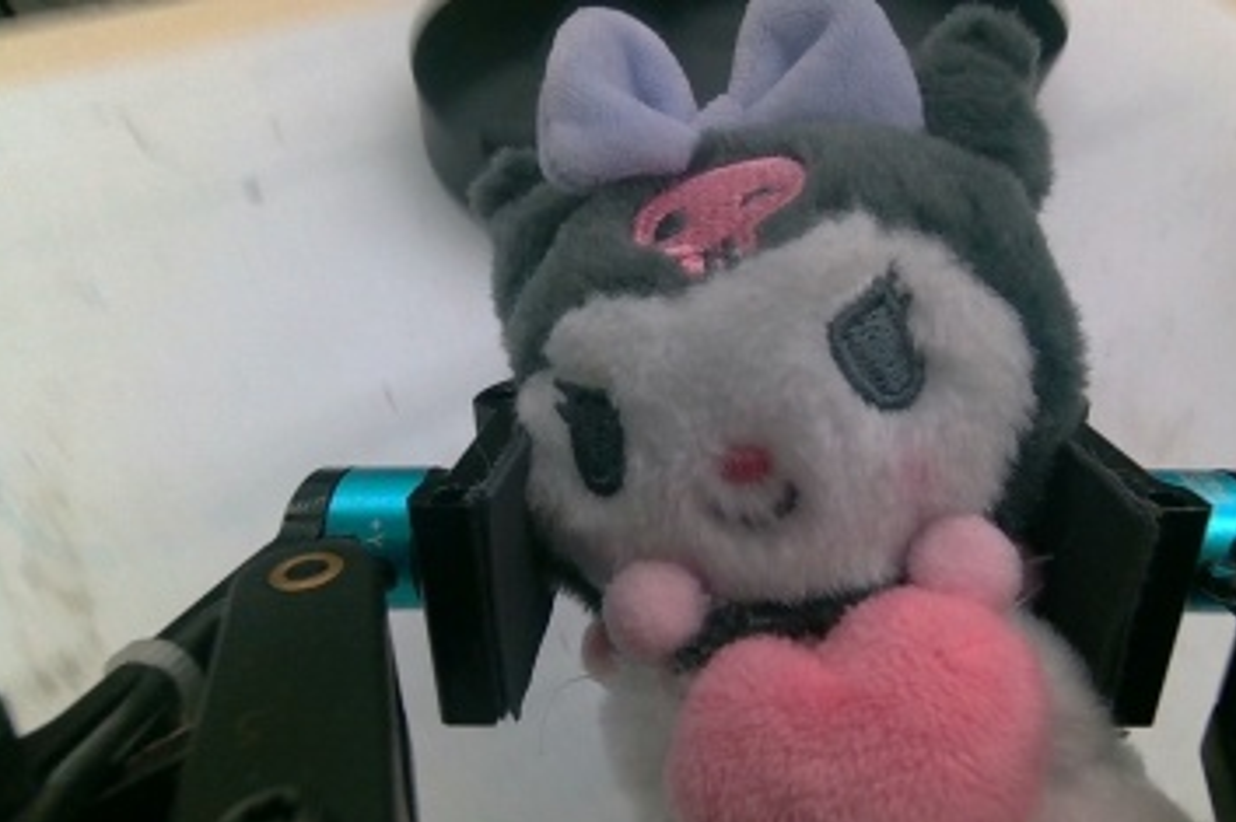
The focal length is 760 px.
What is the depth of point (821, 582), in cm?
8.1
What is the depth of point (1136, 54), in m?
0.397
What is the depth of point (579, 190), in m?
0.091
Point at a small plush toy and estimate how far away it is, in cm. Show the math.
Position in the image: (789, 313)
Endpoints: (529, 495), (1078, 384)
Apparent size = √((1078 − 529)² + (495 − 384)²) = 560 px
True size ≈ 6.4 cm
Depth = focal length × true size / apparent size = 760 × 6.4 / 560 = 8.7 cm
